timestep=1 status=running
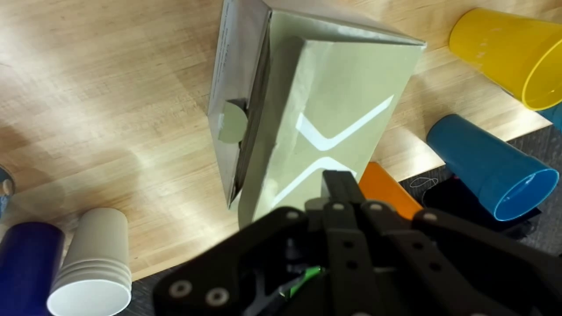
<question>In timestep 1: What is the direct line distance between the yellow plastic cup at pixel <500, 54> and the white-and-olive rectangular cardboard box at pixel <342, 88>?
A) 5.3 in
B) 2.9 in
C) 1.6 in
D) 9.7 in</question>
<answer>D</answer>
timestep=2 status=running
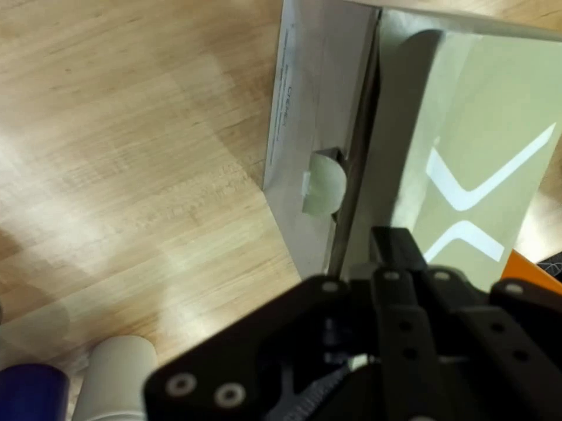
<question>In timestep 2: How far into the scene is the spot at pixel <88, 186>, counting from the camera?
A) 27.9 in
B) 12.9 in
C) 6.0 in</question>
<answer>B</answer>
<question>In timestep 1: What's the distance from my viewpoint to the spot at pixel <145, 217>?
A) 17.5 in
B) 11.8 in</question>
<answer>A</answer>
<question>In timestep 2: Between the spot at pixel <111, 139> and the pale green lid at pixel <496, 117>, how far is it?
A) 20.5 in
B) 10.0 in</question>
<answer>B</answer>
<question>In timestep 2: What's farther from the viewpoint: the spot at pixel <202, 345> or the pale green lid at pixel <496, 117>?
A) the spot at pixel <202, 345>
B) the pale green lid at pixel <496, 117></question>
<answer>B</answer>
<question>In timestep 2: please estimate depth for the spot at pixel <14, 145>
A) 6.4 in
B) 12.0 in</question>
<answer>B</answer>
